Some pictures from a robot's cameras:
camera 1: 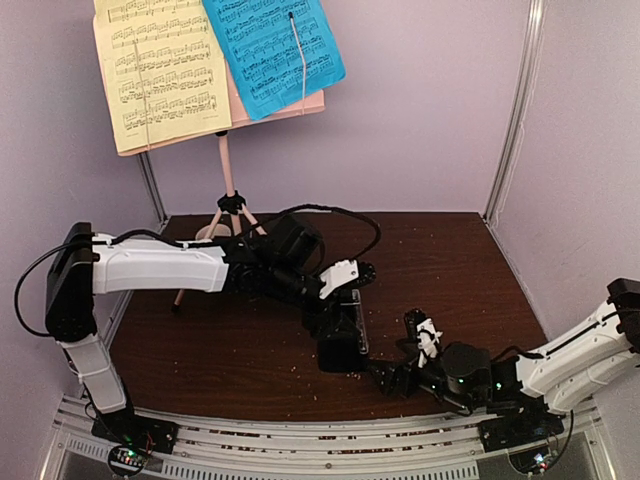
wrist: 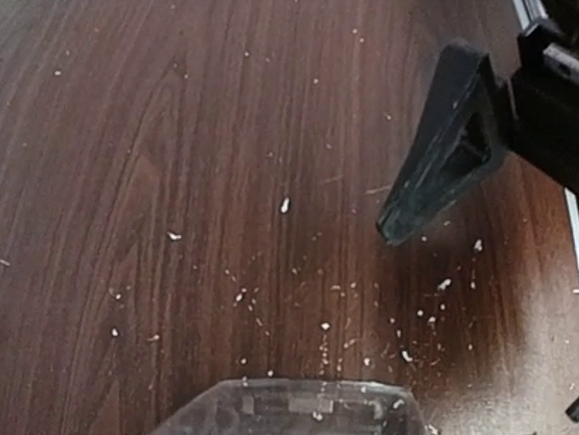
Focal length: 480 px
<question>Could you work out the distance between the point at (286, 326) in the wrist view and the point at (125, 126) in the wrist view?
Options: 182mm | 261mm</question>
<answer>182mm</answer>
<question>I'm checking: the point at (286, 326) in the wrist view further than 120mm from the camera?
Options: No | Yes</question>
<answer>Yes</answer>
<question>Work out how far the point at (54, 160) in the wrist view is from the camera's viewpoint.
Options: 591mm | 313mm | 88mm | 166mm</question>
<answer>313mm</answer>
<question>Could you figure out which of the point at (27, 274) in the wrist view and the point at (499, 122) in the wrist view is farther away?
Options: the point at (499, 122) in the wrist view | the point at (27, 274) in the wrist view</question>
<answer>the point at (27, 274) in the wrist view</answer>
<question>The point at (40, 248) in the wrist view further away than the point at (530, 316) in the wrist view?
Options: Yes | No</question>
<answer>Yes</answer>
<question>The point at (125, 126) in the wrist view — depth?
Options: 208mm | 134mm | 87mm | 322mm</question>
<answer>322mm</answer>
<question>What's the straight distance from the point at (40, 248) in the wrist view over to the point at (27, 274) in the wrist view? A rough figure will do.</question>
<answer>19mm</answer>
